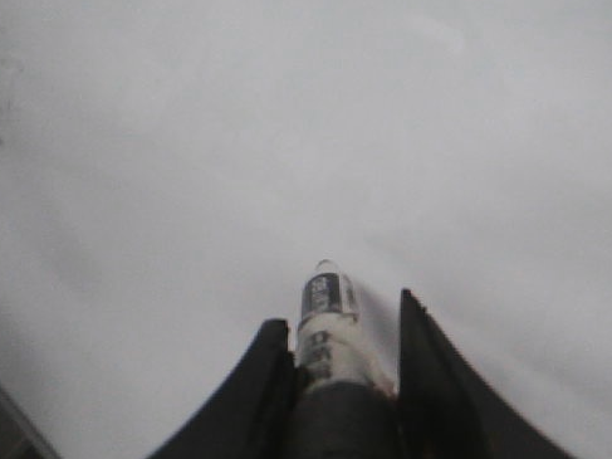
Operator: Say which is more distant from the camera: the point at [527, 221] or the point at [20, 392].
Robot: The point at [20, 392]
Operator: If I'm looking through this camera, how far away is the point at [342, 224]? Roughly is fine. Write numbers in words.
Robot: Twenty-two centimetres
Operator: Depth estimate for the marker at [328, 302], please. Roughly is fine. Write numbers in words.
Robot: Sixteen centimetres
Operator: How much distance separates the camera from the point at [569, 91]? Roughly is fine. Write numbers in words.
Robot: Fifteen centimetres
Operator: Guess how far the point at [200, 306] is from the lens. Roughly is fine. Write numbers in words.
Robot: Thirty centimetres
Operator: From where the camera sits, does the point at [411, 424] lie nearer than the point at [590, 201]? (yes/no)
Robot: Yes
